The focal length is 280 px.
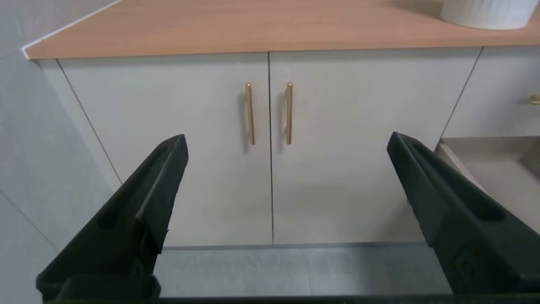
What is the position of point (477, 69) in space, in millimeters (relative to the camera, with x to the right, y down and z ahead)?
(417, -170, 538)

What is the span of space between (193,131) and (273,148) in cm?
19.3

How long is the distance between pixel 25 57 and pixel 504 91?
0.958m

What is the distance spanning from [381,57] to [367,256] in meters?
0.805

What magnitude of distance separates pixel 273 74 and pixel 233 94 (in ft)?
0.309

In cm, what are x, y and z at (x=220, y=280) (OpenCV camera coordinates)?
(-17.6, 46.4, 101.2)

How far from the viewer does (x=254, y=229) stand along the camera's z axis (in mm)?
913

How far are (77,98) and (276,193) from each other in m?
0.531

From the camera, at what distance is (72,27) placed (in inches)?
24.58

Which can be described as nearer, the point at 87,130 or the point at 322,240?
the point at 87,130

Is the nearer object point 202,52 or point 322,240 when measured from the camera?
point 202,52

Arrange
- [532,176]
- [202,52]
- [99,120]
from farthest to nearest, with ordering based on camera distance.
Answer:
[532,176] > [99,120] > [202,52]

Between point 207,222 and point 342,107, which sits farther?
point 207,222

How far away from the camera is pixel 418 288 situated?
95.4cm

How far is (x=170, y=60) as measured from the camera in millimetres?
522

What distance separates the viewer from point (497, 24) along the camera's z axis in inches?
19.95

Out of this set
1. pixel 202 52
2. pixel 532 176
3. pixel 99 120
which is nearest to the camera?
pixel 202 52

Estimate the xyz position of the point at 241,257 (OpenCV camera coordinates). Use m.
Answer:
(-0.104, 0.402, 1.075)

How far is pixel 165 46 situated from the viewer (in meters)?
0.504

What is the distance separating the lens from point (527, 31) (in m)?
0.517

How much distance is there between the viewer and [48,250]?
560mm

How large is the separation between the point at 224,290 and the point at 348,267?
18.20 inches

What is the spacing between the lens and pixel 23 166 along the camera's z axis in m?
0.505
